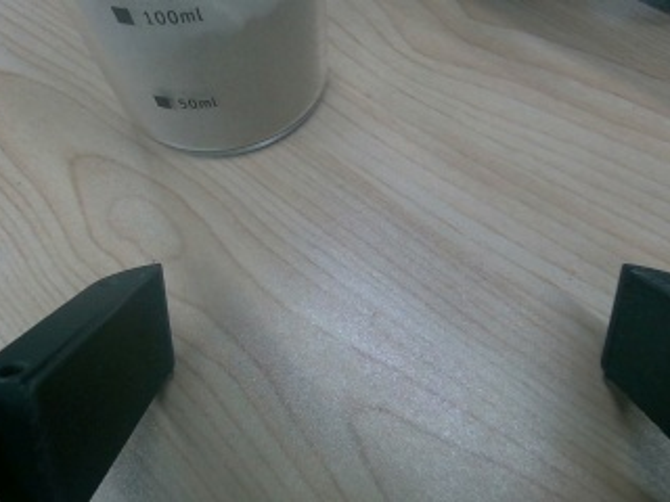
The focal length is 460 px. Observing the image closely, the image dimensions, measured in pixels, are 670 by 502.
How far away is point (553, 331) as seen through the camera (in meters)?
0.09

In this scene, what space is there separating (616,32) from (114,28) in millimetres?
138

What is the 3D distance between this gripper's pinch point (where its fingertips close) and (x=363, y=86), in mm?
57

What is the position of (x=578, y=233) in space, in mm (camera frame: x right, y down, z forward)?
(57, -4, 104)

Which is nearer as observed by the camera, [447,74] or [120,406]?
[120,406]

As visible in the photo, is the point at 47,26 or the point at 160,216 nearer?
the point at 160,216

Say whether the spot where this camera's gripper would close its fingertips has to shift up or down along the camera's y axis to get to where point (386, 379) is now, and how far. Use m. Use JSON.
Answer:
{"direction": "down", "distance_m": 0.017}

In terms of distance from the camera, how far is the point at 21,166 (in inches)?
4.70

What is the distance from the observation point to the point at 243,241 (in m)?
0.11

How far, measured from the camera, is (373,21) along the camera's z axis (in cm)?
14.0

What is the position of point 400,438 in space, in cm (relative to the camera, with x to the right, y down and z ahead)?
(1.3, 3.6, 8.7)

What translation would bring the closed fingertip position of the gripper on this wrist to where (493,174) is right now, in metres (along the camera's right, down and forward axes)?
(0.028, -0.028, 0.000)

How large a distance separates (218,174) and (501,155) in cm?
7.2

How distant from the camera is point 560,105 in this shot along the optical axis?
12.2 centimetres

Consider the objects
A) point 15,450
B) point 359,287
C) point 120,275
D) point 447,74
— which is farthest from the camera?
point 447,74

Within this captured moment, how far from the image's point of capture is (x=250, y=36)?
9.3cm

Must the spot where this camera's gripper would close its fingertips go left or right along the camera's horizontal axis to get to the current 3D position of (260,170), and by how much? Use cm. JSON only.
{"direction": "left", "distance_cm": 3.0}

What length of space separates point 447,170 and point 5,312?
0.11 m

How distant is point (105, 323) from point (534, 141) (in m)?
0.11

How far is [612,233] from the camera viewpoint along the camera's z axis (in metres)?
0.10

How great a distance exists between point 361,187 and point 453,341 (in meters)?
0.04

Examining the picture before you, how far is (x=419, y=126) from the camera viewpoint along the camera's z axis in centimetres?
12.0

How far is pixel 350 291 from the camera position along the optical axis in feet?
0.33

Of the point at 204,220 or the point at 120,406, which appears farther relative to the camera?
the point at 204,220

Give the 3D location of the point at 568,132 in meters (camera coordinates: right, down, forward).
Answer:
(0.062, -0.031, 0.118)

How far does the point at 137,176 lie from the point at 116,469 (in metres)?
0.07

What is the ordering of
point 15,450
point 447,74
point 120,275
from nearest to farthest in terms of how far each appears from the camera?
point 15,450
point 120,275
point 447,74
